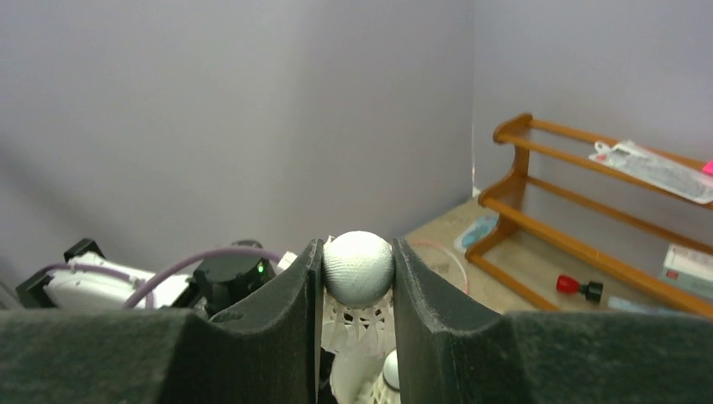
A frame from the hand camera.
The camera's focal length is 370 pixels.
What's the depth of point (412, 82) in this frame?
The camera is 0.835 m from point (412, 82).

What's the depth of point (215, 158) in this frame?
The camera is 0.687 m from point (215, 158).

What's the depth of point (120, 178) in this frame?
The camera is 0.620 m from point (120, 178).

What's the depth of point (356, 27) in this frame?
The camera is 0.714 m from point (356, 27).

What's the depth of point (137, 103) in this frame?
The camera is 0.588 m from point (137, 103).

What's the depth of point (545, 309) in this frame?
The camera is 0.700 m from point (545, 309).

